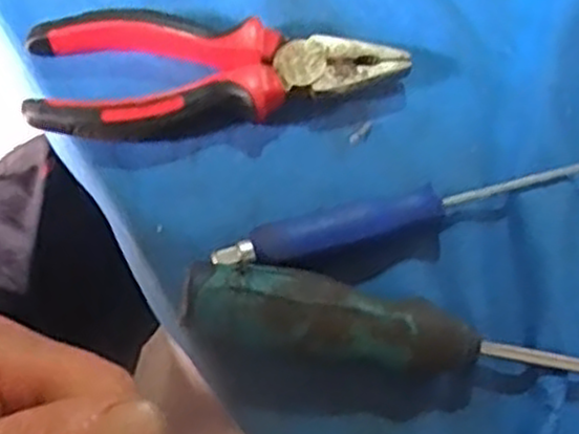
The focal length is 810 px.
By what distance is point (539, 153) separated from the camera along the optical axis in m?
0.339

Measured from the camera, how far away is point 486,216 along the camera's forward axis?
330 mm

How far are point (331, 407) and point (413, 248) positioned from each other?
72mm

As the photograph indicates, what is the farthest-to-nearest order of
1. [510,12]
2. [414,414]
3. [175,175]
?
[510,12] > [175,175] > [414,414]

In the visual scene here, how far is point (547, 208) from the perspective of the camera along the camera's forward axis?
333 millimetres

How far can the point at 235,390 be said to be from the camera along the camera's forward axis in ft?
0.959

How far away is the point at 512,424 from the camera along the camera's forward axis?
0.299 meters

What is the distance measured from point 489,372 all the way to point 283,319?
8.5 centimetres

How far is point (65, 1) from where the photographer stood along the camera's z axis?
353 mm

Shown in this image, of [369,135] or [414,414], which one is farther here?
[369,135]

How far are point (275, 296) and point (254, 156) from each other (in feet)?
0.254

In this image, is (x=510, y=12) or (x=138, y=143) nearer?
(x=138, y=143)

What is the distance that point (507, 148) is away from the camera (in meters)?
0.341

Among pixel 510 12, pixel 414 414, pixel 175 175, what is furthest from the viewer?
pixel 510 12

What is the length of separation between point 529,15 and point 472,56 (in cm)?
3.5

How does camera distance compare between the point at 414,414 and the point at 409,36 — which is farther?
the point at 409,36

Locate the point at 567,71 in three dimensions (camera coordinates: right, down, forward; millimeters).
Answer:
(120, -63, 356)

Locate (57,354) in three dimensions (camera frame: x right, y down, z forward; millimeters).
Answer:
(-70, 42, 241)

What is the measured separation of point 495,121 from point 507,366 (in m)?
0.105

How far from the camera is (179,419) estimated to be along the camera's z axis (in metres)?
0.900

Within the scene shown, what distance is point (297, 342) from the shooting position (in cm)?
28.4

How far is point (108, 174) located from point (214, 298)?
81 millimetres

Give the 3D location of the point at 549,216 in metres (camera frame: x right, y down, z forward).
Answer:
(0.105, 0.000, 0.332)
